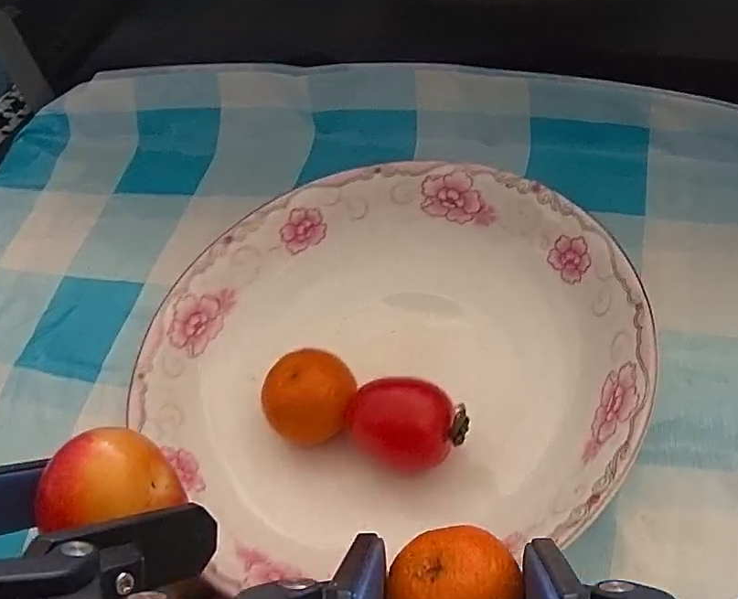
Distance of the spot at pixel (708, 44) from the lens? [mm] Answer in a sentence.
Measured from the camera, the spot at pixel (708, 44) is 254 millimeters away.
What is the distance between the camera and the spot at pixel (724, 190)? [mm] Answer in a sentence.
In this image, the depth of the spot at pixel (724, 190) is roughly 269 millimeters.
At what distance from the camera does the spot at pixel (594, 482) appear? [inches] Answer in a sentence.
The z-distance from the camera to the spot at pixel (594, 482) is 7.0 inches.
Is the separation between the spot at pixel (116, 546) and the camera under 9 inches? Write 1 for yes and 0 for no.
1
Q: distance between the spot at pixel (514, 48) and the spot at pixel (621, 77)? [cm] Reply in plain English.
Straight-line distance, the spot at pixel (514, 48) to the spot at pixel (621, 77): 5.1 centimeters.
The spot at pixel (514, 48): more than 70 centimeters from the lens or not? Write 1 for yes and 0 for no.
0
